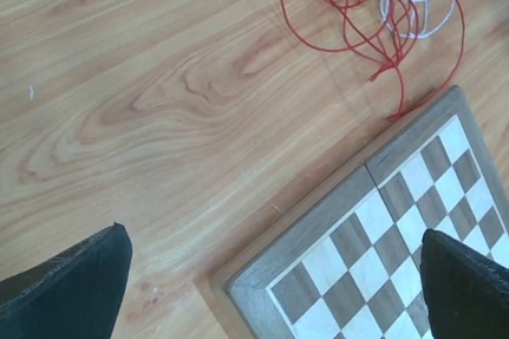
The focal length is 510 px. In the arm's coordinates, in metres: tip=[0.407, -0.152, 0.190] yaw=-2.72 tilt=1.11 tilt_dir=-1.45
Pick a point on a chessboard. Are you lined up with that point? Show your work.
Chessboard: pixel (321, 289)
Going straight down, the gripper lands at: (113, 242)
Error right in the picture ≈ 0.140 m
Error up in the picture ≈ -0.030 m
Picture right, in the arm's axes = (cos(yaw), sin(yaw)) = (cos(-2.72), sin(-2.72)) = (-0.912, -0.409)
Picture up, in the arm's axes = (-sin(yaw), cos(yaw)) = (0.409, -0.912)
Move = error right × picture right + error up × picture up = 0.140 × (-0.912, -0.409) + (-0.030) × (0.409, -0.912) = (-0.140, -0.030) m
New position = tip + move = (0.407, -0.152) + (-0.140, -0.030) = (0.267, -0.182) m
Distance to move = √((-0.140)² + (-0.030)²) = 0.143 m
Lined up (within 0.02 m)? 0.143 ≥ 0.02, so no
